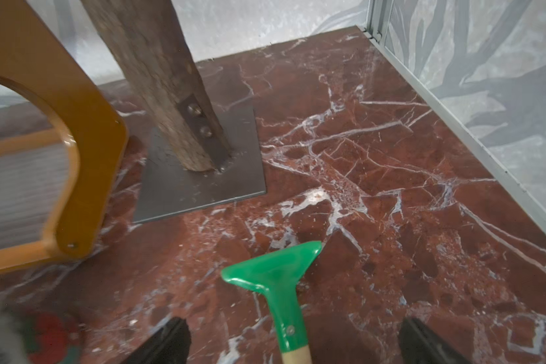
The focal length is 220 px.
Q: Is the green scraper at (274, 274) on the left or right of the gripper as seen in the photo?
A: left
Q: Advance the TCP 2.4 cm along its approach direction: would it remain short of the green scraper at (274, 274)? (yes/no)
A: yes
